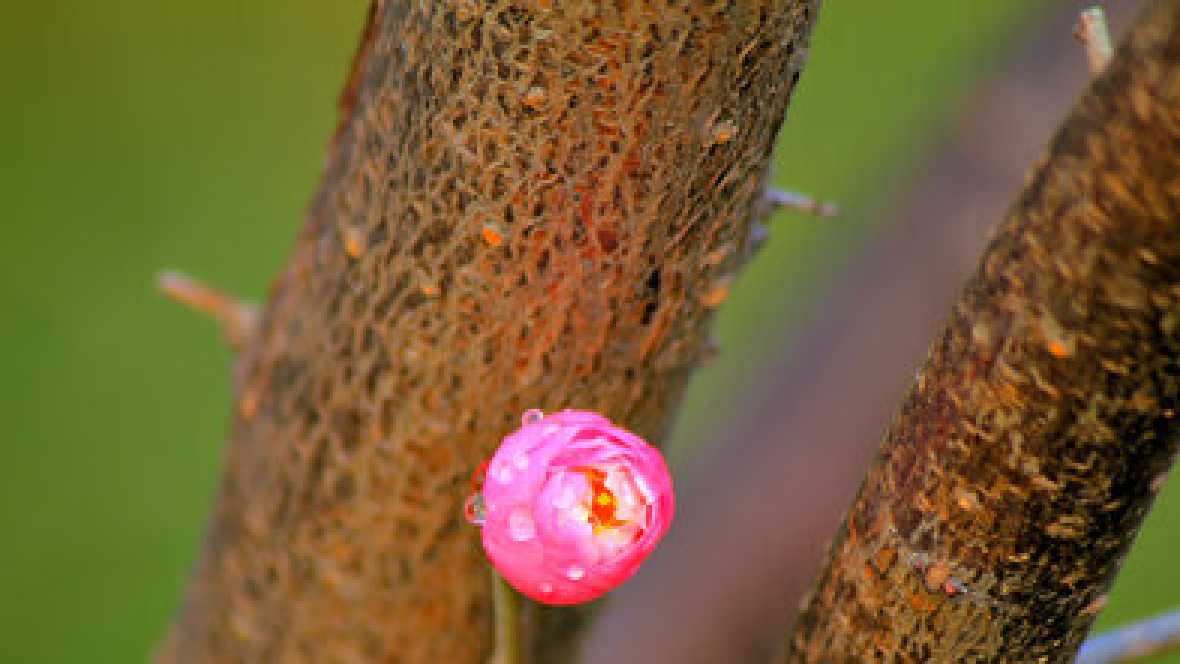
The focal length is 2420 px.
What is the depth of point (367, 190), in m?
0.151
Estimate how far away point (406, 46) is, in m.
0.147
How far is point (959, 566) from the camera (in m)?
0.136
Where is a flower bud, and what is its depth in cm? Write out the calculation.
Location: (571, 506)
Endpoints: (508, 581), (632, 434)
Size in the image = sqrt((632 - 508)^2 + (581 - 434)^2) = 192 px
Actual size ≈ 1.1 cm
Distance = focal length * actual size / size in the image = 2420 * 1.1 / 192 = 13.9 cm
